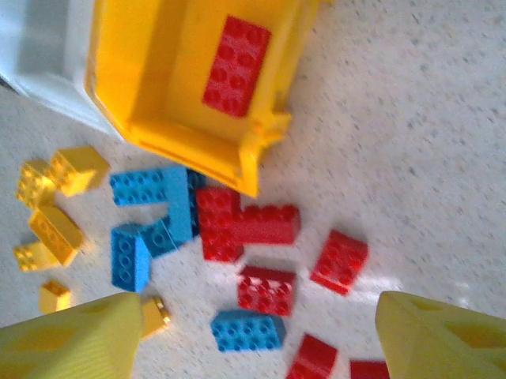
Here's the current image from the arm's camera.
1. is the yellow-orange bin seen at column 141, row 70 down or up from the blue brick seen at column 247, row 329 in the frame
up
2. Please say whether the blue brick seen at column 247, row 329 appears left or right of the yellow-orange bin seen at column 141, row 70 in the photo.
right
